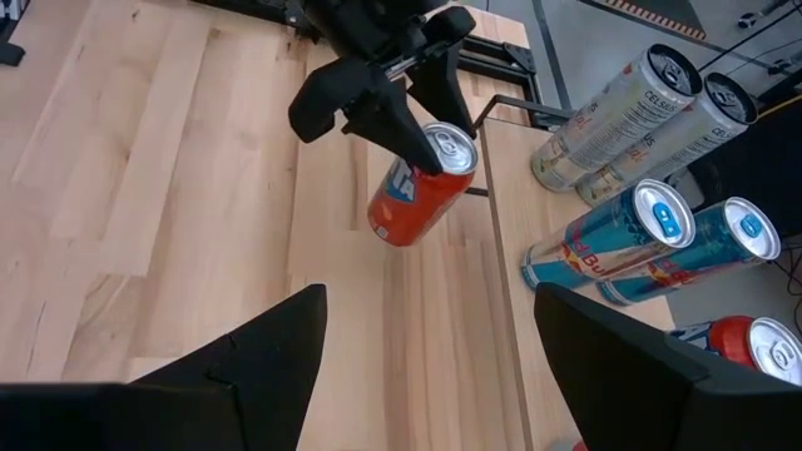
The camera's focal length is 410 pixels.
How far is the fingertip position from the white canned beverage @ (x=653, y=89) in centimetres? Roughly is fine. 31
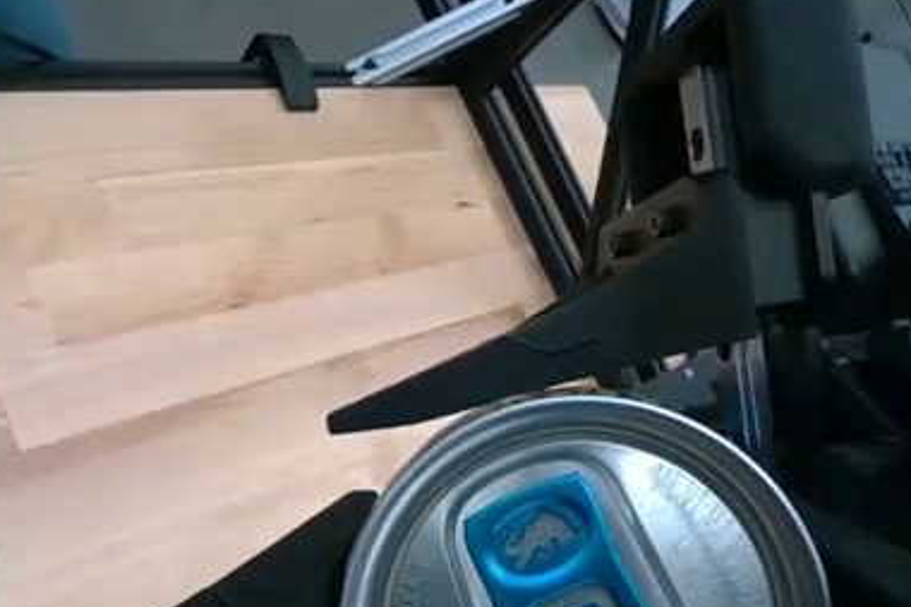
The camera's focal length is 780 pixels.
How far is the fingertip position from the silver can @ (x=588, y=605) in centimetres? Roughly is fine. 3
